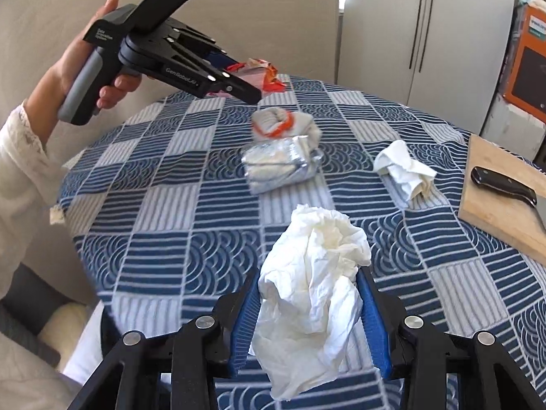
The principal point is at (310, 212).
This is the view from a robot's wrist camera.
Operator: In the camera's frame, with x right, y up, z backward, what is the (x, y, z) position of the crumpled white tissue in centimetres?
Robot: 0.3, -3.2, -9.9
